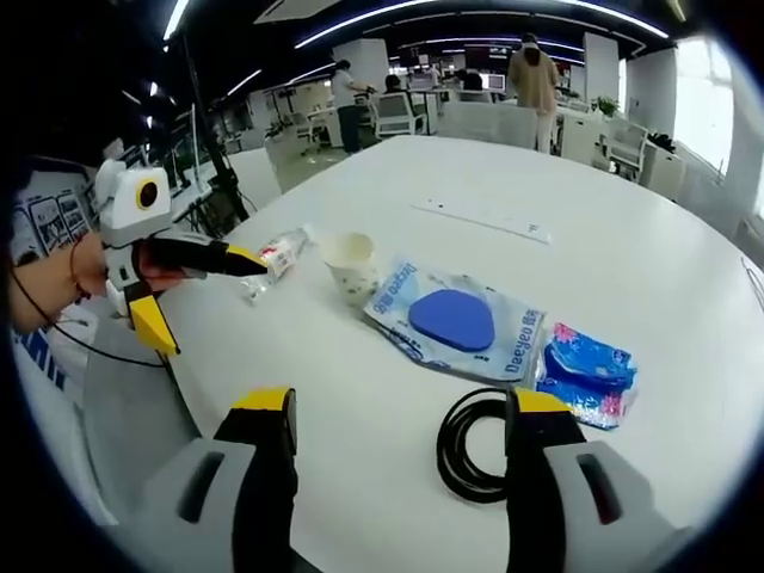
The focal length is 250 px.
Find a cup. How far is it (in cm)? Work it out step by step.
Position in the image: (349, 253)
Edge pixels: (343, 234), (360, 307)
Apparent size = sqrt((360 - 343)**2 + (307 - 234)**2) = 75 px
Actual size ~ 10.3 cm
Distance from the camera = focal length * actual size / apparent size = 250 * 10.3 / 75 = 34.3 cm
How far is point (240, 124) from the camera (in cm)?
408.5
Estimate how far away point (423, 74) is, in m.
2.64
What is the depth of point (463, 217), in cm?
47.7
